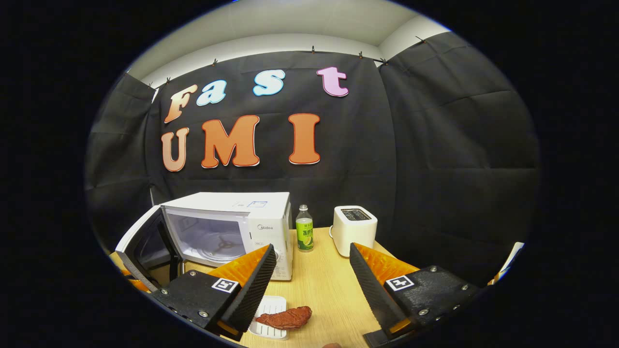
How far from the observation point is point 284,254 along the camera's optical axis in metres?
0.328

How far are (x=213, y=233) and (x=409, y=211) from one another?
1048 mm

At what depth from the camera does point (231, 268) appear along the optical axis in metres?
0.088

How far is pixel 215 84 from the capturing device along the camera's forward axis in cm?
70.3

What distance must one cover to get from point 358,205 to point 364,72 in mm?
1063

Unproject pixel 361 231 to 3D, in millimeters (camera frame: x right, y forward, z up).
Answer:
(164, 454, -197)

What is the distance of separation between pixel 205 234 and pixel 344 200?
0.743m

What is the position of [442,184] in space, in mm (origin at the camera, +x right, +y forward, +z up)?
(665, 574, -40)

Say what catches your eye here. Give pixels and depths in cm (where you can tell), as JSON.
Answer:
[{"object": "microwave", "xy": [242, 227], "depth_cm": 34.2}, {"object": "meat", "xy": [286, 317]}, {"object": "wooden worktop", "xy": [329, 290], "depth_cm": 30.2}]

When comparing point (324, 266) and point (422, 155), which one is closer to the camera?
point (324, 266)

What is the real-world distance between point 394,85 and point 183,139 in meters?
1.498

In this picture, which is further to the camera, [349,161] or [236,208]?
[349,161]

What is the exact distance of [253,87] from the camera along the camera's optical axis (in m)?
0.739

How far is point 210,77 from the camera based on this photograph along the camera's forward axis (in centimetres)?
68.7

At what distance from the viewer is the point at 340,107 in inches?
32.22

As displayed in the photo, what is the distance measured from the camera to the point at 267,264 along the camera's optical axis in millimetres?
113

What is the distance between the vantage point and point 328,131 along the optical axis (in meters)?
0.818
